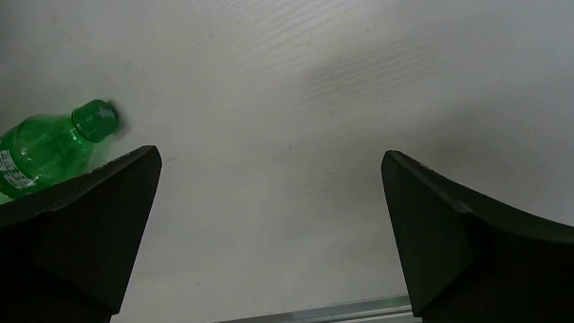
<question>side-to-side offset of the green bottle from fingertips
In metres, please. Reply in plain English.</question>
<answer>With respect to the gripper tips, the lateral displacement of the green bottle is 0.179 m to the left.</answer>
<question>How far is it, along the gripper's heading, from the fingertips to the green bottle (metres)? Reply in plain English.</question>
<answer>For the fingertips to be even with the green bottle, the arm must advance 0.078 m.</answer>
